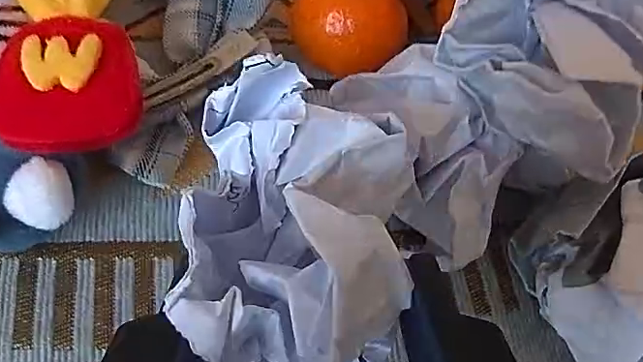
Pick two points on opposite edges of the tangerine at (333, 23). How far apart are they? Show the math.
Real size ≈ 4.0 cm
Edges: (291, 33), (405, 6)
Size in pixels = √((405 − 291)² + (33 − 6)²) = 117 px
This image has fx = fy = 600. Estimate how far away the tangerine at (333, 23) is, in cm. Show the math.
Depth = focal length × real size ÷ size in pixels = 600 × 4.0 ÷ 117 = 20.5 cm
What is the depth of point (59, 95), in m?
0.126
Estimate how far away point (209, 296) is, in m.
0.094
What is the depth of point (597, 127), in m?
0.123
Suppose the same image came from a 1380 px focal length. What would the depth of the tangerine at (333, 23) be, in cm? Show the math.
Depth = focal length × real size ÷ size in pixels = 1380 × 4.0 ÷ 117 = 47.2 cm
